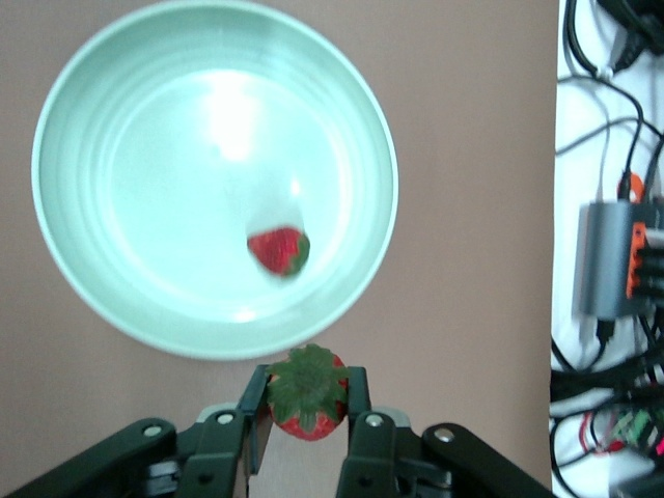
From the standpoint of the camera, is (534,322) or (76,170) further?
(534,322)

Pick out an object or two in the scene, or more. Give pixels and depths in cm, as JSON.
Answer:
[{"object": "grey box", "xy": [611, 260], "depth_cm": 31.4}, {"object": "plate", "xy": [156, 156], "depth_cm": 23.6}]

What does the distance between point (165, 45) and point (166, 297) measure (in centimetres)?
14.3

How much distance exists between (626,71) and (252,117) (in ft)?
1.00

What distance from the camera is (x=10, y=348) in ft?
0.75

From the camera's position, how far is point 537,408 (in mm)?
329

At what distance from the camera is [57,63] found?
0.22 meters

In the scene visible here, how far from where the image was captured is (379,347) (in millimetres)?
288

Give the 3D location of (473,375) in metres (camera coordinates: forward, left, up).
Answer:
(0.310, -0.107, -0.094)

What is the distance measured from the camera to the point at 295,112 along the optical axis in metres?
0.25

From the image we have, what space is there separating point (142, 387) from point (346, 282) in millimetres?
143

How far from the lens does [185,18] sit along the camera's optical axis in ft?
0.70

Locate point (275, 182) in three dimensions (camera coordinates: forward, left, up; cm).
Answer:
(25.5, 3.8, 4.5)

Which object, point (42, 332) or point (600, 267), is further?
point (600, 267)

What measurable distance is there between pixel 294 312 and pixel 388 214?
86 millimetres

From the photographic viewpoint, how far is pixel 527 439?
32.9 cm

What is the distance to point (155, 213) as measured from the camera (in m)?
0.24

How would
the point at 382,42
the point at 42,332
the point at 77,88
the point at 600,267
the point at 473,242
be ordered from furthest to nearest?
the point at 600,267 → the point at 473,242 → the point at 382,42 → the point at 42,332 → the point at 77,88
